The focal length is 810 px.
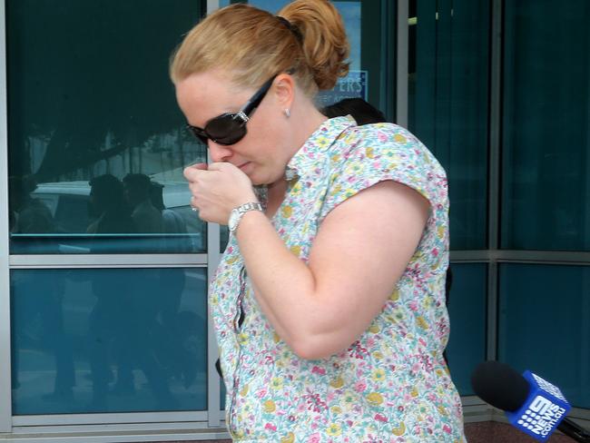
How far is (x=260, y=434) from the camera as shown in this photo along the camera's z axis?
50.8 inches

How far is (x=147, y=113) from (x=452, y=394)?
3807mm

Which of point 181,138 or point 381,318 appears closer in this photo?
point 381,318

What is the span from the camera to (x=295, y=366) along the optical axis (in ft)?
4.22

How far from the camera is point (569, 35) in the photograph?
5.07 metres

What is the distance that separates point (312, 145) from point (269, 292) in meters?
0.31

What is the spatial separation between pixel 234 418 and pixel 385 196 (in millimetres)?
444

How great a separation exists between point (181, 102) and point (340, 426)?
59cm

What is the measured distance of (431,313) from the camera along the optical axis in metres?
1.36

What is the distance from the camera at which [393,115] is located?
5.05 m

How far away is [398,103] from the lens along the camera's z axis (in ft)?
16.4

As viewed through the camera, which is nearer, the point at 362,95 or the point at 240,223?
the point at 240,223

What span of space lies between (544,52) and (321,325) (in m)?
4.49

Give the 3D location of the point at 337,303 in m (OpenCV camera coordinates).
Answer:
(0.06, 0.12, 1.15)

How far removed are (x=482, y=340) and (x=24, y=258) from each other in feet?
9.69

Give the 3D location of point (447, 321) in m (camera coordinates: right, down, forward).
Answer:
(0.27, 0.18, 1.45)

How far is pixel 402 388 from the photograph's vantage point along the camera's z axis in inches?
50.6

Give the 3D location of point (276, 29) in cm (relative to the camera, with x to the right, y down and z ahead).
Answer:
(-3, -32, 136)

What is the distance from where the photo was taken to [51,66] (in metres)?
4.79

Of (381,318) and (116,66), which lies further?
(116,66)

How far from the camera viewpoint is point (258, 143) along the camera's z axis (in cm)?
138
